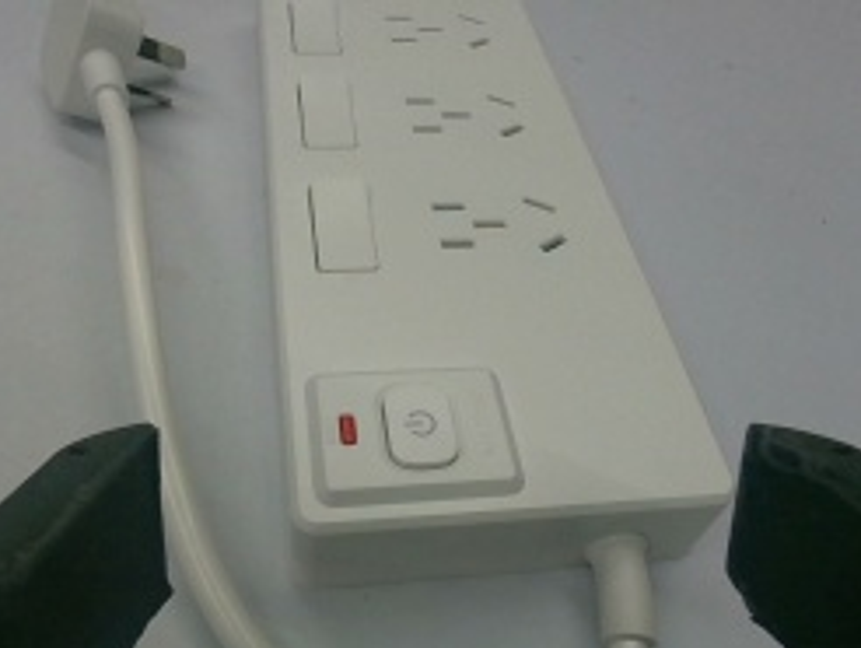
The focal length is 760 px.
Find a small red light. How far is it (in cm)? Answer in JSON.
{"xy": [344, 418], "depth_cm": 14.5}
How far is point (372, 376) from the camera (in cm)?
15.2
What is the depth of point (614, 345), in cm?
16.4
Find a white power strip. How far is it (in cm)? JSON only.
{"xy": [498, 439], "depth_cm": 14.5}
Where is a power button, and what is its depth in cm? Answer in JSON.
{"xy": [418, 404], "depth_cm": 14.7}
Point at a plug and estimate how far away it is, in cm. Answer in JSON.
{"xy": [117, 40], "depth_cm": 21.0}
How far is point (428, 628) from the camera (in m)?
0.150
